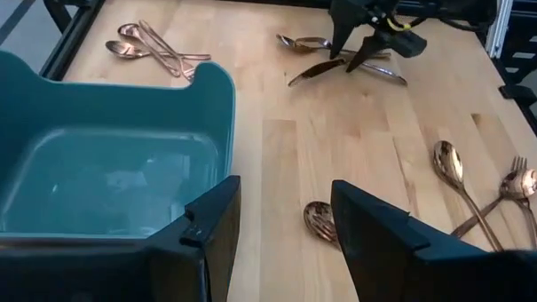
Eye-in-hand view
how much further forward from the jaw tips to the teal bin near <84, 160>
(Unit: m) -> 0.231
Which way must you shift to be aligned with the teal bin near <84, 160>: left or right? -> left
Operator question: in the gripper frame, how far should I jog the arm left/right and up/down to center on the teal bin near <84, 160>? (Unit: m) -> left by 0.237, down by 0.084
